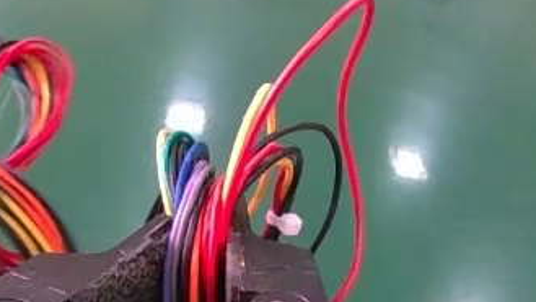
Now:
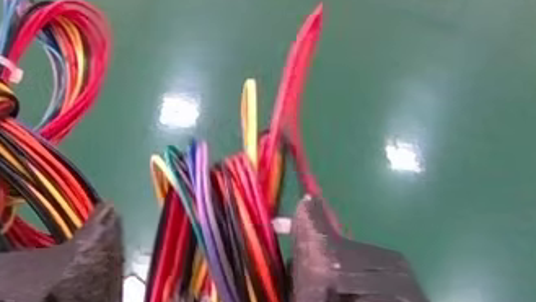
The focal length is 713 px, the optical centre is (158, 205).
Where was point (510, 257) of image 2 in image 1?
[511, 265]
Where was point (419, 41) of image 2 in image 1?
[421, 50]
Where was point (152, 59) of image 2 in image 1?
[155, 69]
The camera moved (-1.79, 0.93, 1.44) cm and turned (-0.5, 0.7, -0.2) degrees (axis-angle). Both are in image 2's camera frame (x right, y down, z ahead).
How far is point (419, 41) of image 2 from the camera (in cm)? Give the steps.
Same point in image 1: (421, 50)
Lens distortion: small
Corrected for the turn = (421, 50) rotated by (0.5, -0.7, 0.2) degrees = (412, 45)
Disparity in x = 412 − 419 = -7 px, too small to triangulate
Estimated depth ≈ 236.8 cm
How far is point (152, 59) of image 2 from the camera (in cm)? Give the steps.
Same point in image 1: (155, 69)
Lens distortion: small
Corrected for the turn = (155, 69) rotated by (0.5, -0.7, 0.2) degrees = (147, 62)
Disparity in x = 147 − 152 = -5 px, too small to triangulate
Estimated depth ≈ 211.2 cm
